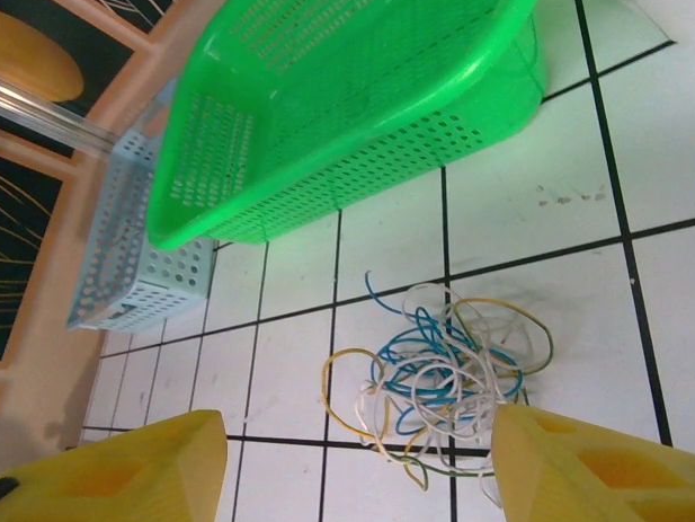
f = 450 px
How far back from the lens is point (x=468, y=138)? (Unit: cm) 26.3 cm.
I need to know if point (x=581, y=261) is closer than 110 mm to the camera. No.
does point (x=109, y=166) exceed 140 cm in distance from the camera No.
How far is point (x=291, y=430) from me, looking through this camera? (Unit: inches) Roughly 13.1 in from the viewpoint.
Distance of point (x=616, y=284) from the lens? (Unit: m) Around 0.210 m.
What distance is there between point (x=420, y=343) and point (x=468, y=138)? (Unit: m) It comes to 0.126 m.
